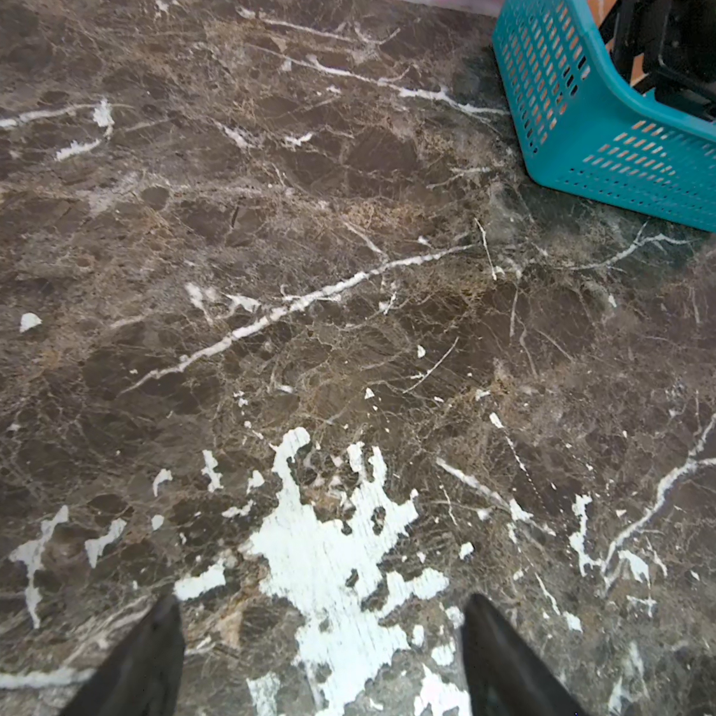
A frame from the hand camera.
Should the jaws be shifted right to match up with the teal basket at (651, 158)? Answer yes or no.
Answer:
yes
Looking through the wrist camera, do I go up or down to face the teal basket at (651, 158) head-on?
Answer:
up
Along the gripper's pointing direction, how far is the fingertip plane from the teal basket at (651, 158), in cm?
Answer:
32.6 cm
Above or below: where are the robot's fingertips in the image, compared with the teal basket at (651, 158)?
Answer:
below
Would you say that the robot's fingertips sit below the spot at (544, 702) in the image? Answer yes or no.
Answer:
no
